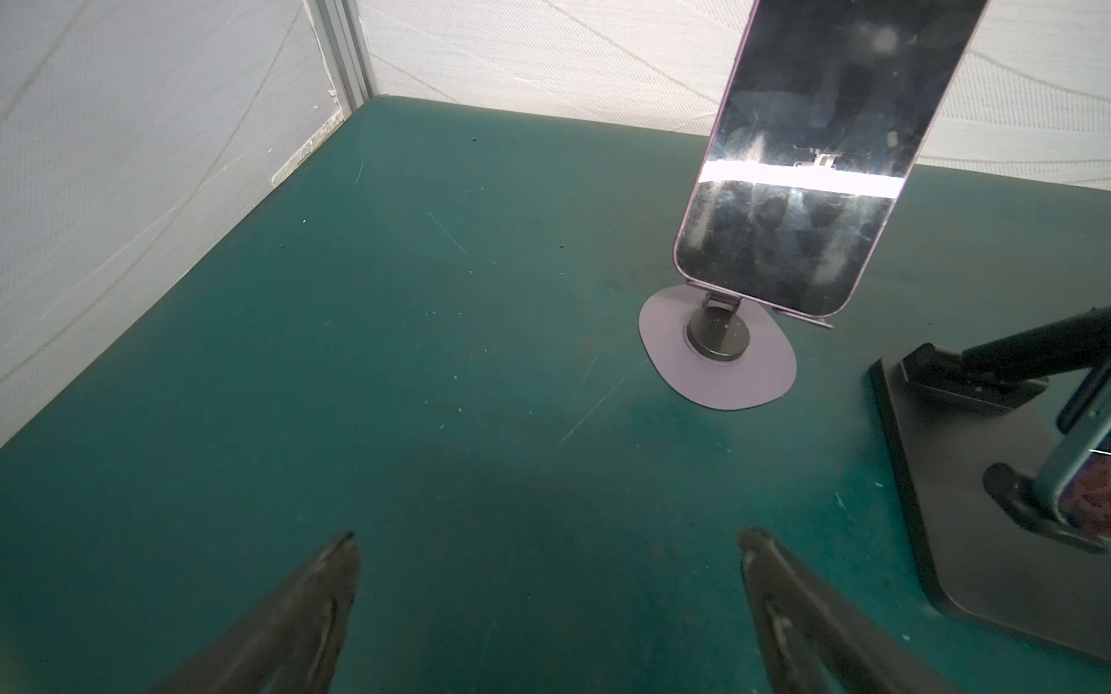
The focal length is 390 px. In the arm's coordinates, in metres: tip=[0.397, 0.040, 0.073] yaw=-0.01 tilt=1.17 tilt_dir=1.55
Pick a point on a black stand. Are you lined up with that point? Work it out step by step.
Black stand: pixel (1008, 572)
Going straight down, the gripper lands at: (540, 604)
Gap right in the image ≈ 0.179 m
Gap up in the image ≈ 0.008 m
Image right, in the arm's axes = (cos(yaw), sin(yaw)) = (cos(-0.01), sin(-0.01)) = (1.000, -0.010)
Image up, in the arm's axes = (-sin(yaw), cos(yaw)) = (0.010, 1.000)
Move = gap right × image right + gap up × image up = 0.179 × (1.000, -0.010) + 0.008 × (0.010, 1.000) = (0.179, 0.006) m
Goal = tip + move = (0.397, 0.040) + (0.179, 0.006) = (0.576, 0.046) m
Length of the move = √(0.179² + 0.006²) = 0.179 m
Lined up (within 0.02 m)? 0.179 ≥ 0.02, so no
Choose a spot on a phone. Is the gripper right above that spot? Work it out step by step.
Phone: pixel (842, 68)
Going straight down, the gripper lands at: (540, 604)
Gap right in the image ≈ 0.106 m
Gap up in the image ≈ 0.134 m
Image right, in the arm's axes = (cos(yaw), sin(yaw)) = (cos(-0.01), sin(-0.01)) = (1.000, -0.010)
Image up, in the arm's axes = (-sin(yaw), cos(yaw)) = (0.010, 1.000)
Move = gap right × image right + gap up × image up = 0.106 × (1.000, -0.010) + 0.134 × (0.010, 1.000) = (0.107, 0.133) m
Goal = tip + move = (0.397, 0.040) + (0.107, 0.133) = (0.504, 0.173) m
Length of the move = √(0.107² + 0.133²) = 0.171 m
Lined up (within 0.02 m)? 0.171 ≥ 0.02, so no
